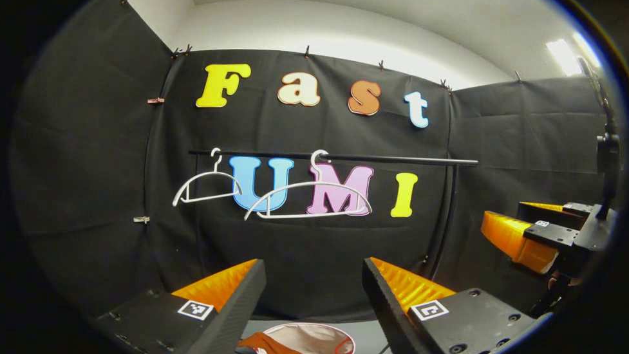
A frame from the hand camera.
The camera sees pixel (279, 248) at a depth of 102.6 cm.
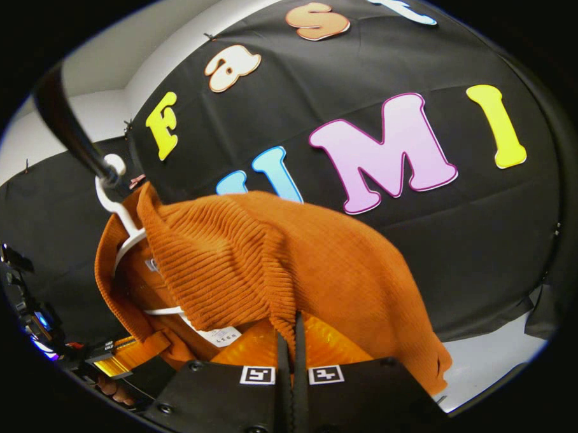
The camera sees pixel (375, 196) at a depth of 52.2 cm.
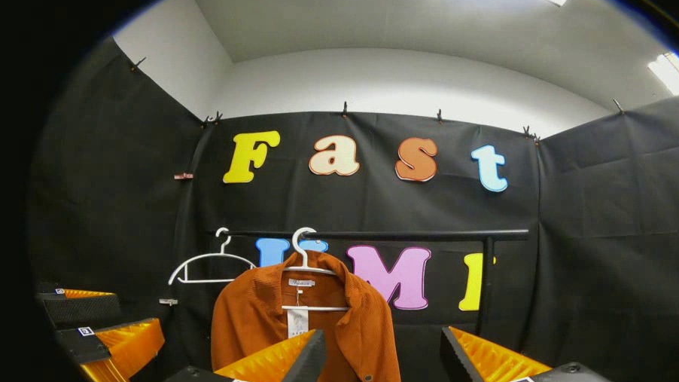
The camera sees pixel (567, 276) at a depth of 60.8 cm.
